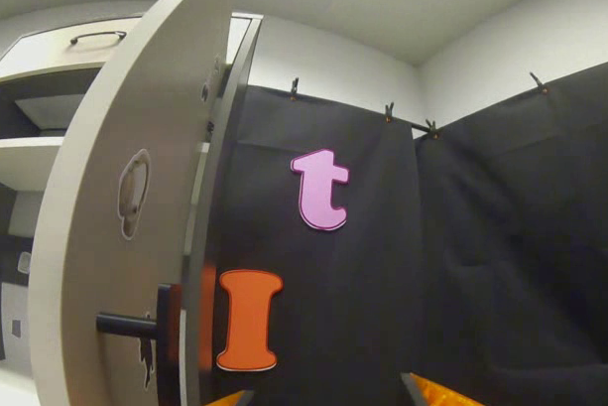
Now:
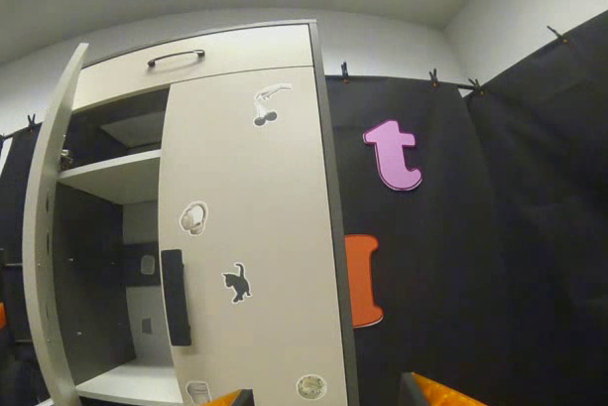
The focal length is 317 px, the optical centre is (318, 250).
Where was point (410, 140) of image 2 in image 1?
[342, 175]
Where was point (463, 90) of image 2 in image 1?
[416, 131]
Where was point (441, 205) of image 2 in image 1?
[361, 252]
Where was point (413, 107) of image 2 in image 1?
[356, 140]
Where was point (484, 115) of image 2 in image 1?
[431, 161]
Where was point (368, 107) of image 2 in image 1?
[306, 132]
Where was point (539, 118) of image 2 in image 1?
[492, 171]
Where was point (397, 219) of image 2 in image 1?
[309, 261]
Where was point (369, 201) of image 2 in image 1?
[282, 235]
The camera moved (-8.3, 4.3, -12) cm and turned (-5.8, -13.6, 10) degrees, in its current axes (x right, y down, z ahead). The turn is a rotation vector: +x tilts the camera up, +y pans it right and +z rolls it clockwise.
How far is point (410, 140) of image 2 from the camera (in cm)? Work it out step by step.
Same point in image 1: (342, 175)
Lens distortion: too large to triangulate
Estimated depth ≈ 110.9 cm
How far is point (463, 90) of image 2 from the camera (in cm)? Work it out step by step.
Same point in image 1: (416, 131)
Lens distortion: too large to triangulate
Estimated depth ≈ 114.4 cm
